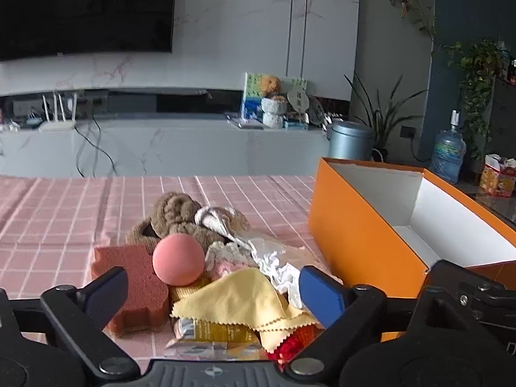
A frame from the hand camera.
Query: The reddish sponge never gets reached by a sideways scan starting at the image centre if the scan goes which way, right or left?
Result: right
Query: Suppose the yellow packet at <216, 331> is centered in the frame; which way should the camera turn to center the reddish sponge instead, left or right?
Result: left
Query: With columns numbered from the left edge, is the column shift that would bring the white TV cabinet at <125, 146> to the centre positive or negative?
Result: positive
